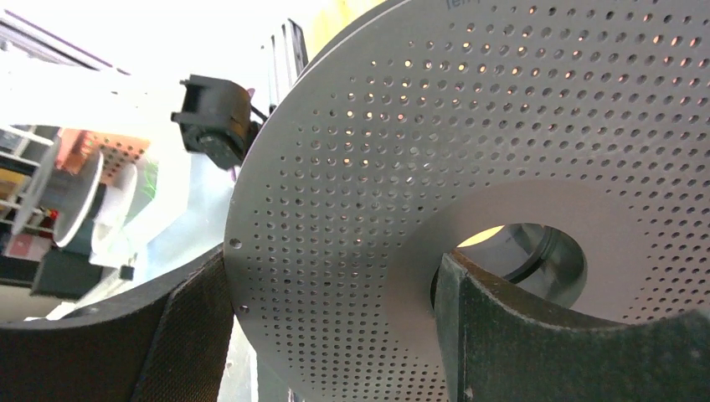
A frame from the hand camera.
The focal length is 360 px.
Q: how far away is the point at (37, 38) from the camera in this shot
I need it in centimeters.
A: 58.7 centimeters
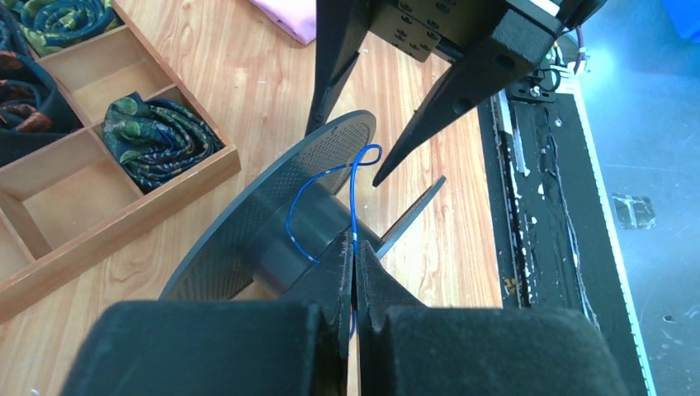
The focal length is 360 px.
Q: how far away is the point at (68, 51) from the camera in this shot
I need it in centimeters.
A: 32.8 centimeters
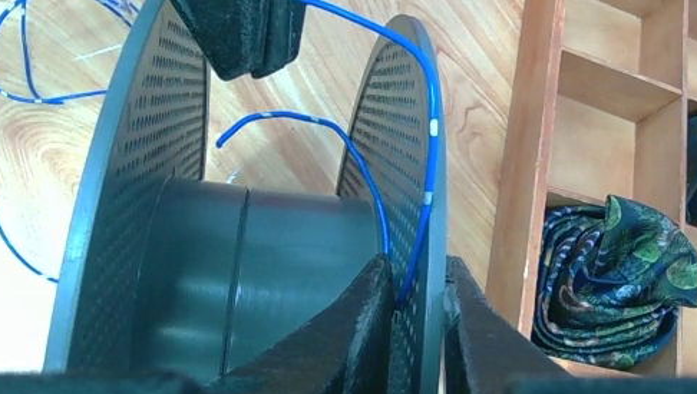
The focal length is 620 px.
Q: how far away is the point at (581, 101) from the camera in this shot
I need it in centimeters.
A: 37.1 centimeters
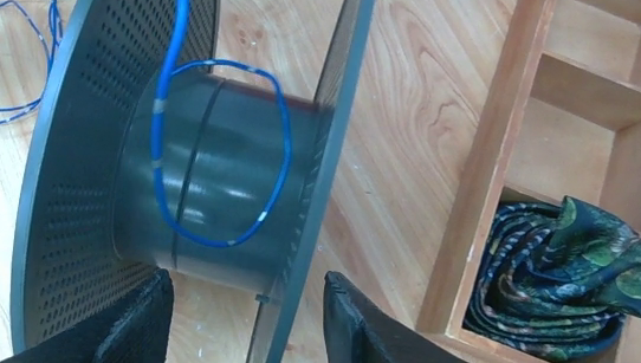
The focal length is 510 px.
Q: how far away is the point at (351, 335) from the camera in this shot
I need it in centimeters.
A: 9.7 centimeters
